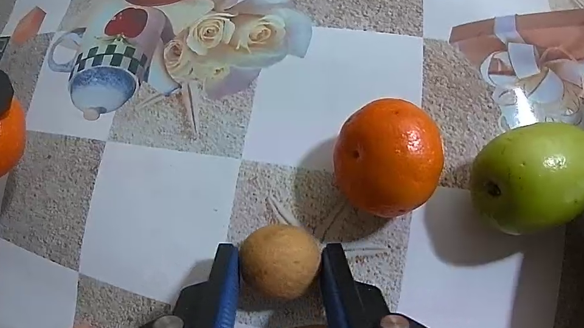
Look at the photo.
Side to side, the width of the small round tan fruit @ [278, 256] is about 26mm.
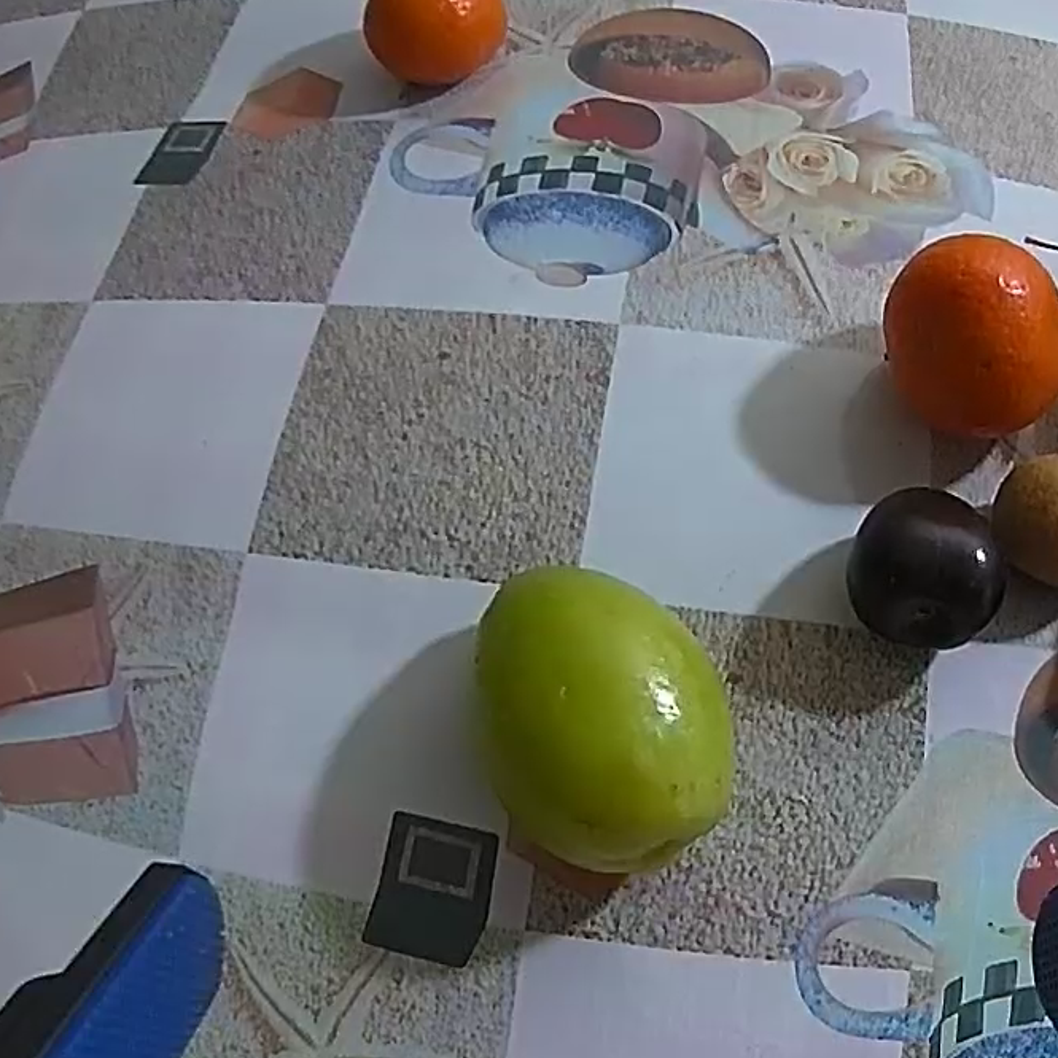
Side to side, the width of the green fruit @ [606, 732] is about 38mm.
